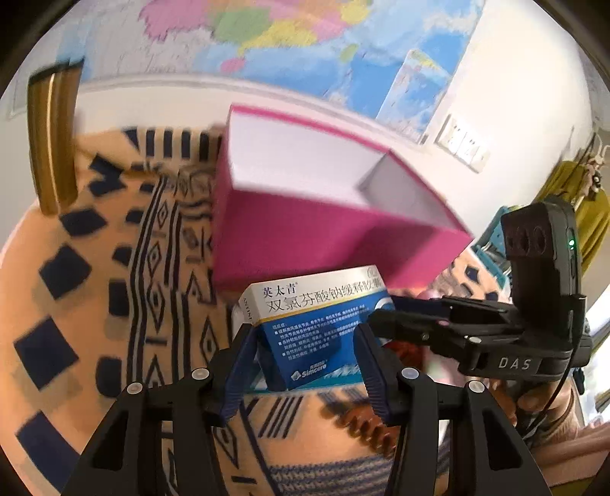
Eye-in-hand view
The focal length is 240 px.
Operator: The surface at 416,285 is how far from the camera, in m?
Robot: 0.302 metres
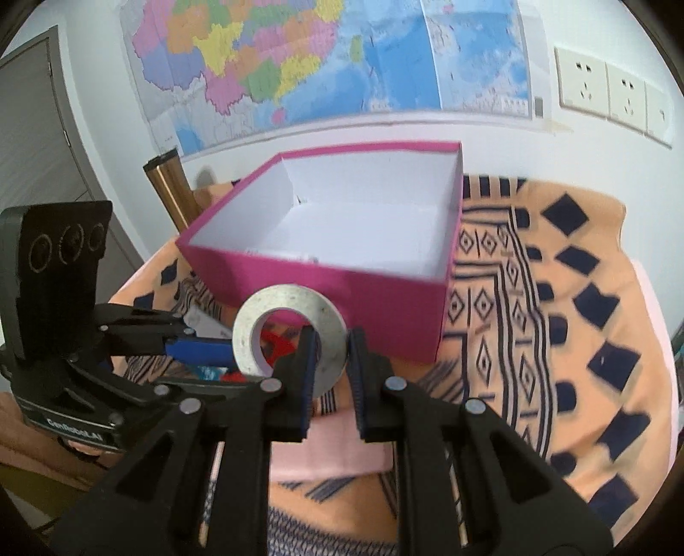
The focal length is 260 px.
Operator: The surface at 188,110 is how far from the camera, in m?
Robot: 0.474 metres
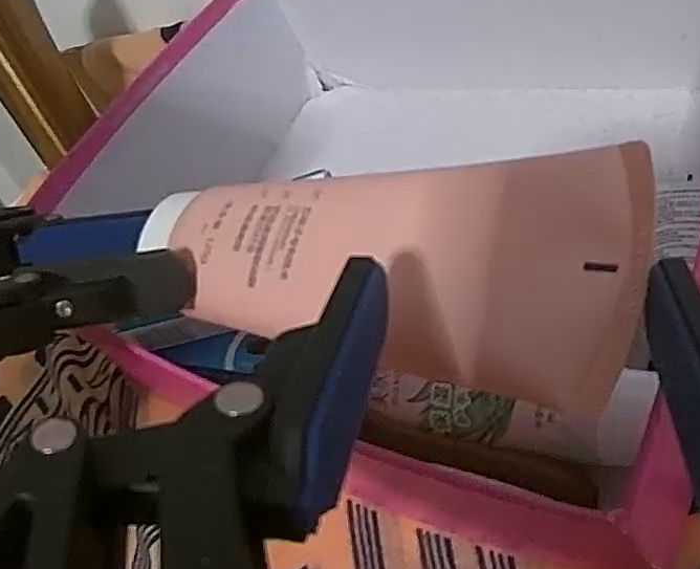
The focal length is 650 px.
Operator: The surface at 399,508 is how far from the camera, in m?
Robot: 0.219 metres
